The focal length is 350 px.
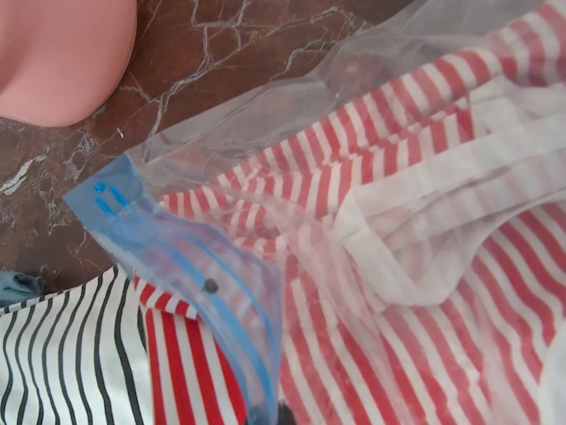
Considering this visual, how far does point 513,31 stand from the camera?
14.2 centimetres

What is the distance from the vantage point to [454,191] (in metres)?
0.136

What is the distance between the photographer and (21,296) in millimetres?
309

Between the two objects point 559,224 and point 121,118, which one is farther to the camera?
point 121,118

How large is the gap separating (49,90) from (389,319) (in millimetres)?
287

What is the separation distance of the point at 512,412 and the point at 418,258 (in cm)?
5.7

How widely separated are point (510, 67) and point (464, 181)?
0.144ft

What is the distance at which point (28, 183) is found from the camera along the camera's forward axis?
36.7 cm

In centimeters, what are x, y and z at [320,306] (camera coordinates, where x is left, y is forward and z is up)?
(-1.5, 15.2, -3.8)

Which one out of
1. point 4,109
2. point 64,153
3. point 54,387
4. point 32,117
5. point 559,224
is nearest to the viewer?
point 559,224

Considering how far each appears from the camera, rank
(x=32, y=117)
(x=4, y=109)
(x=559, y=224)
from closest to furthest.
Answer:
1. (x=559, y=224)
2. (x=4, y=109)
3. (x=32, y=117)

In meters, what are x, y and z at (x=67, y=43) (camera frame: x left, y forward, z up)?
(0.158, 0.253, 0.115)

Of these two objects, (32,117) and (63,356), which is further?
(32,117)

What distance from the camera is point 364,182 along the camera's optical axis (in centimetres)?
15.0

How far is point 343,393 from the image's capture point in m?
0.144

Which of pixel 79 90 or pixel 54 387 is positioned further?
pixel 79 90

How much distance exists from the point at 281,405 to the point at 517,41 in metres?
0.148

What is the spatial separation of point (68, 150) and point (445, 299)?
1.157 feet

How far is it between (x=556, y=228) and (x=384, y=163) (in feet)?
0.206

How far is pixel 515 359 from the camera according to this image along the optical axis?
12.7cm

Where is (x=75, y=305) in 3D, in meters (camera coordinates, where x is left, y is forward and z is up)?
(0.166, 0.273, -0.070)

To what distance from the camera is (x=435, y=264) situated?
0.139 metres

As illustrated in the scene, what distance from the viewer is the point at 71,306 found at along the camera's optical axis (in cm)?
27.5
